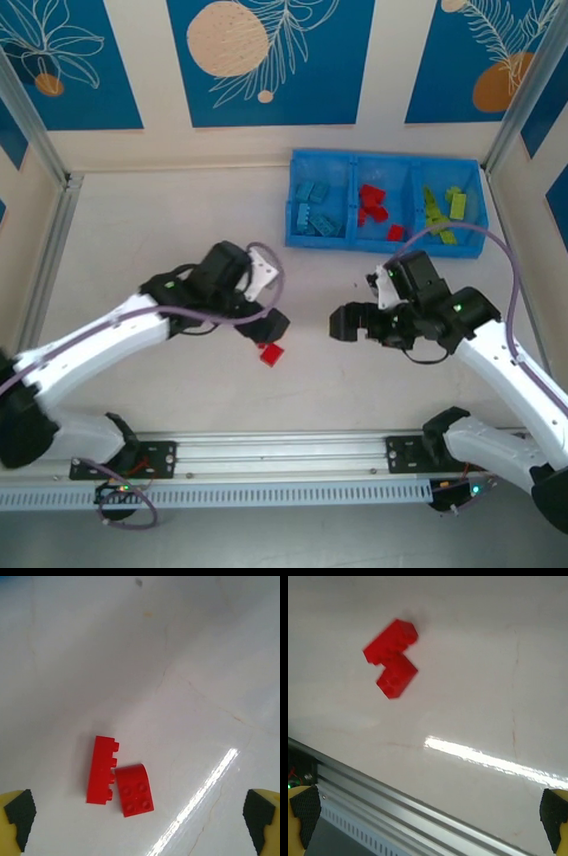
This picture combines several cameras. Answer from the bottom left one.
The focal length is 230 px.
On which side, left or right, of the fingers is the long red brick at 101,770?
left
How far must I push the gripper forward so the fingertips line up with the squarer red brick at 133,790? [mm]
~105 millimetres
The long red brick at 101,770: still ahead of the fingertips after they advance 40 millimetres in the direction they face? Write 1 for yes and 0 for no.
1
